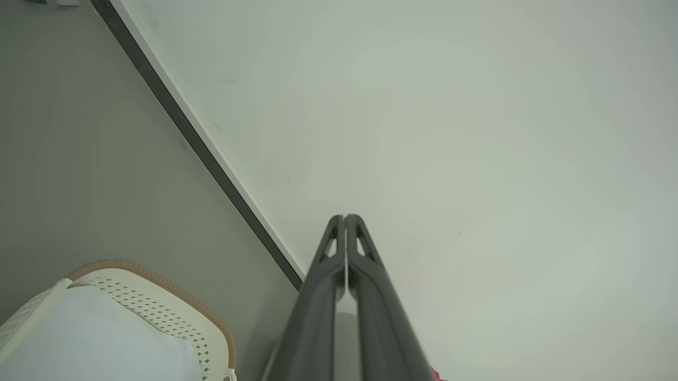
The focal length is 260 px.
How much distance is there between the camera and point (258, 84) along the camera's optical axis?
59.1 cm

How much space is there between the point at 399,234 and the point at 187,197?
1.924 feet

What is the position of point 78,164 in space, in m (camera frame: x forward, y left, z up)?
(0.431, 0.459, 0.067)

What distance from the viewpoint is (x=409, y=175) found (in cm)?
67.7

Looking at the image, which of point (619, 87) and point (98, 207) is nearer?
point (98, 207)

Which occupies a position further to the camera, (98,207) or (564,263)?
(564,263)

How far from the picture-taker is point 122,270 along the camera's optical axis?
1.070 feet

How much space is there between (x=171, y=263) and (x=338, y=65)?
55.8 cm

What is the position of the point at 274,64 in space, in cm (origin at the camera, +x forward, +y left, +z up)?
(56.6, 14.4, 30.5)

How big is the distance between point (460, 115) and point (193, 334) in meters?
0.70

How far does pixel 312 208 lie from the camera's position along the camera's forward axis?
761 mm

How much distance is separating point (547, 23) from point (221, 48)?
0.67 metres

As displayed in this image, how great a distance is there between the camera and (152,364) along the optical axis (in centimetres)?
40.5

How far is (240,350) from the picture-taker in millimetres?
646

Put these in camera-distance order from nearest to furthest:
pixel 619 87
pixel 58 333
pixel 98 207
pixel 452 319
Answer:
pixel 58 333 → pixel 98 207 → pixel 619 87 → pixel 452 319

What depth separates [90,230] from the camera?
42.2cm

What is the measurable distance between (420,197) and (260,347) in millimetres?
610

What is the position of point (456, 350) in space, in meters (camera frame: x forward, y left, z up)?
(1.068, -0.490, -0.623)

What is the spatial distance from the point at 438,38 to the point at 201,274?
0.74m

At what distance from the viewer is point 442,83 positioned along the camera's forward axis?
55.6 centimetres

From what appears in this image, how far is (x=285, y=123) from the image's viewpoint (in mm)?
635

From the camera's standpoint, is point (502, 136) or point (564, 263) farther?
point (564, 263)

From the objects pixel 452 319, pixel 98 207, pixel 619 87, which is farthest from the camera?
pixel 452 319
